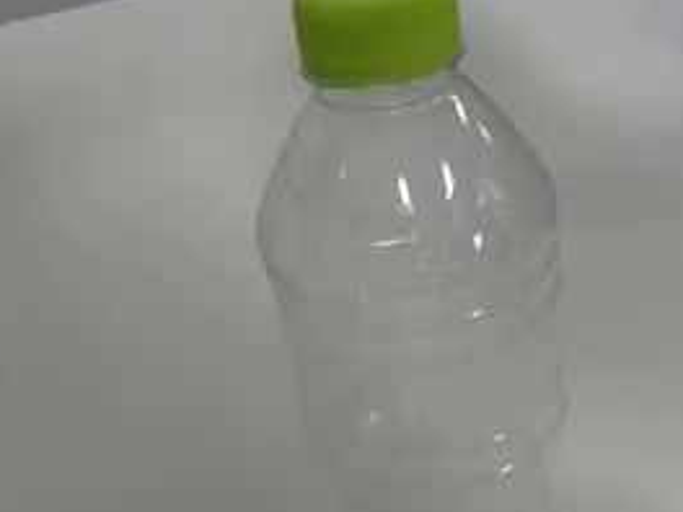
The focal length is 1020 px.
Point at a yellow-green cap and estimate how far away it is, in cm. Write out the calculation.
Pixel: (379, 24)
Edge pixels: (297, 33), (456, 14)
Apparent size = √((456 - 297)² + (33 - 14)²) = 160 px
Actual size ≈ 2.9 cm
Depth = focal length · actual size / apparent size = 1020 · 2.9 / 160 = 18.5 cm
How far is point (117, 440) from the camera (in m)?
0.414
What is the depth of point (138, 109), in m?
0.687
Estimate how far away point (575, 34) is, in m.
0.689
